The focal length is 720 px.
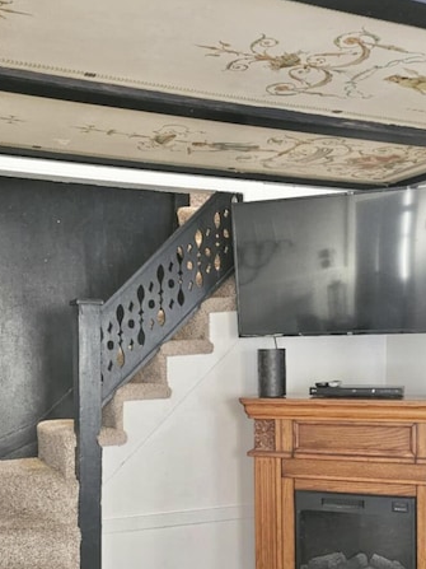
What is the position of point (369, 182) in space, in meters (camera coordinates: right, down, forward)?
(0.96, -0.62, 4.53)

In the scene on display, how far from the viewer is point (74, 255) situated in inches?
189

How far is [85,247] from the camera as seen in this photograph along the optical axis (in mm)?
4830

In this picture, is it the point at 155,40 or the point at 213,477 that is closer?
the point at 155,40

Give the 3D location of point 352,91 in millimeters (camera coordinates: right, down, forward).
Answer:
(526, -715, 2802)

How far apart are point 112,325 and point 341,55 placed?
6.69 ft

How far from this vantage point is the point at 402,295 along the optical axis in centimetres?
379

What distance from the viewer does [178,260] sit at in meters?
4.19

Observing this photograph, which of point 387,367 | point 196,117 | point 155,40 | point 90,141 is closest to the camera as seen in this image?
point 155,40

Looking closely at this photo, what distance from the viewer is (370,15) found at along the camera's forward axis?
82.1 inches

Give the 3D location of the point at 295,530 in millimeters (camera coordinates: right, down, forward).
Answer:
(445, 1319, 3740)

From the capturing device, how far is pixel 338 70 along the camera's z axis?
2592 millimetres

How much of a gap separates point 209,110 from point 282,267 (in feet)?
4.21

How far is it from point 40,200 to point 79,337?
127 centimetres

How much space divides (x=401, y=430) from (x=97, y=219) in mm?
2447

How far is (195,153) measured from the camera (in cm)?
378

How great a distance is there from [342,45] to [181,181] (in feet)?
6.87

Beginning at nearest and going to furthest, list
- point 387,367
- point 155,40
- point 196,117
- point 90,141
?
point 155,40 → point 196,117 → point 90,141 → point 387,367

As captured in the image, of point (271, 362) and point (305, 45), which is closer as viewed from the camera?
point (305, 45)

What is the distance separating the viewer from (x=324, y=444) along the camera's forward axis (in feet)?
12.2

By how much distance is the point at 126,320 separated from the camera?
13.2 ft

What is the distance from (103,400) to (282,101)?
6.03 ft

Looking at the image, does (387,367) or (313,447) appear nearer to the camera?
(313,447)
